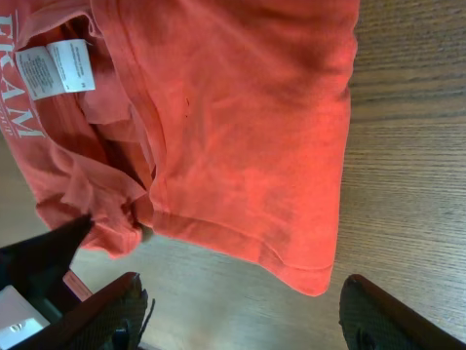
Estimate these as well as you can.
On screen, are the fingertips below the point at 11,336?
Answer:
no
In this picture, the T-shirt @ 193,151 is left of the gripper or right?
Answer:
left
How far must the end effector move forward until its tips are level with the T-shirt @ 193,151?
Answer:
about 12.6 centimeters
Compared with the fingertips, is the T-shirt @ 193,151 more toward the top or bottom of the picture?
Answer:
top
